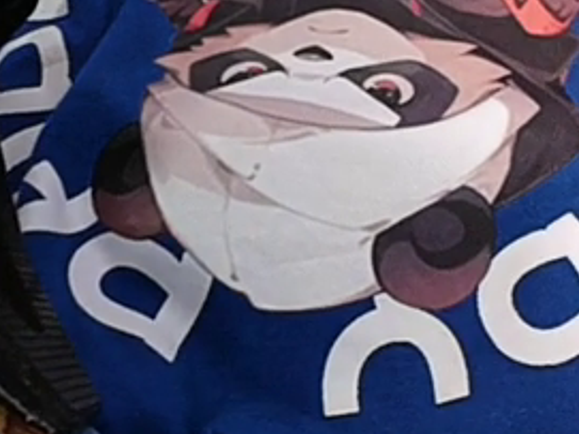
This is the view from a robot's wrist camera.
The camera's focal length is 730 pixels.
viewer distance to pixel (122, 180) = 0.174m
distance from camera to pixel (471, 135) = 0.148m
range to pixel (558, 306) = 0.133m
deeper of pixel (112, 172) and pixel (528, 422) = Pixel (112, 172)
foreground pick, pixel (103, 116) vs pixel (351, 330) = Pixel (351, 330)
